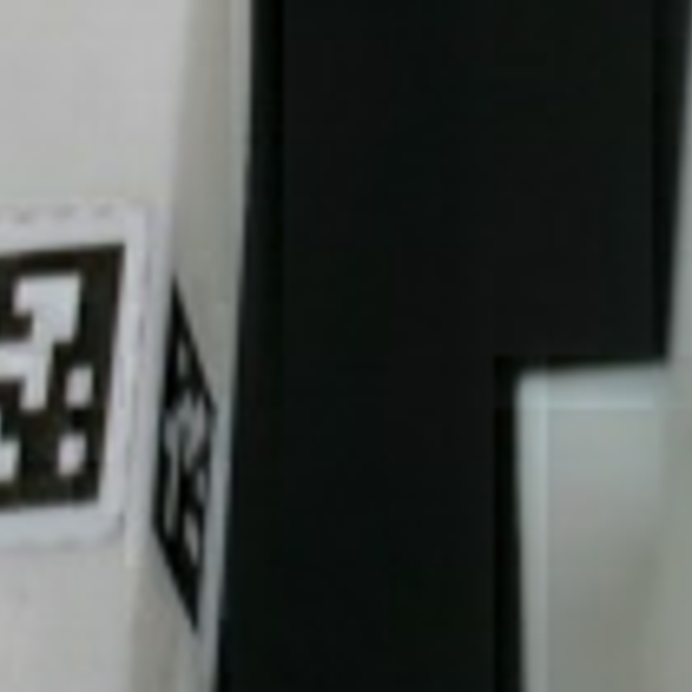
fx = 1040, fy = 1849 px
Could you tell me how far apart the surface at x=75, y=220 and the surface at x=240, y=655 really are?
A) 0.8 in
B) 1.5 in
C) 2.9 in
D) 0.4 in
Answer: B
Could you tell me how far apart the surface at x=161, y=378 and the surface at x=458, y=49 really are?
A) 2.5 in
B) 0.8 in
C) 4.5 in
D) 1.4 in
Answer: A
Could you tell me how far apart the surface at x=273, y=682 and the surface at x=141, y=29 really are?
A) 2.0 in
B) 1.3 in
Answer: A
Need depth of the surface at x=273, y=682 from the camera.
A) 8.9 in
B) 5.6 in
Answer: B
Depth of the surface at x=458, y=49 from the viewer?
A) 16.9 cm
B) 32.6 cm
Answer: A
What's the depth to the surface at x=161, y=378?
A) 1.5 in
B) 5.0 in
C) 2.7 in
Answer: B
